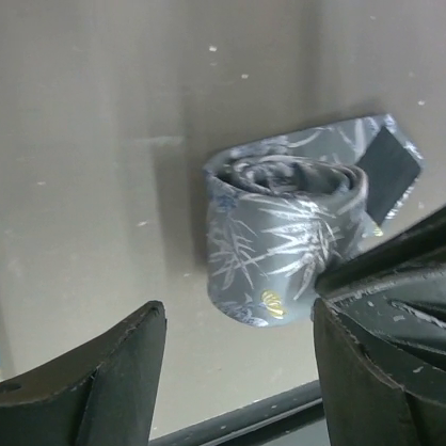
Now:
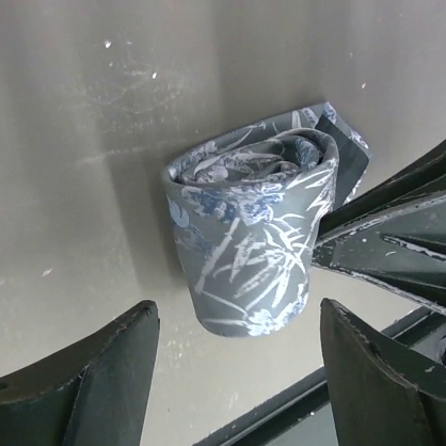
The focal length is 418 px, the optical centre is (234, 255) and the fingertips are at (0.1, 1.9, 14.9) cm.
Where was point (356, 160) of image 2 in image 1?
[408, 169]
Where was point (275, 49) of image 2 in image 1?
[347, 64]
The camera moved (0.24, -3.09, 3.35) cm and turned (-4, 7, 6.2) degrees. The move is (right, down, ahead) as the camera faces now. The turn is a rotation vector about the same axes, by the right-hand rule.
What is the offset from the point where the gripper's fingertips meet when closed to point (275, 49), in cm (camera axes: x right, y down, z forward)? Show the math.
Same point in image 1: (347, 64)
Lens distortion: small
With the camera's turn undone = (347, 64) rotated by (4, -7, -6.2) degrees = (274, 24)
Shift in y = 24 - 49 = -25 px
Pixels from centre = 24 - 255 = -231 px
Depth = (focal length * move down - pixels from centre * move ahead) / shift = (418 * (-3.09) - (-231) * 3.35) / (-25) = (-1291.62 - (-773.85)) / (-25) = -517.77 / (-25) = 20.7 cm
Right of the camera = (x - centre x) * depth / focal length = (275 - 234) * 20.7 / 418 = 2.0 cm
Down from the camera = (y - centre y) * depth / focal length = (49 - 255) * 20.7 / 418 = -10.2 cm
From the fingertips = (right, down, depth) - fingertips = (2.0, -10.2, 20.7) - (0.1, 1.9, 14.9) = (1.9, -12.1, 5.8) cm
Between the fingers? no
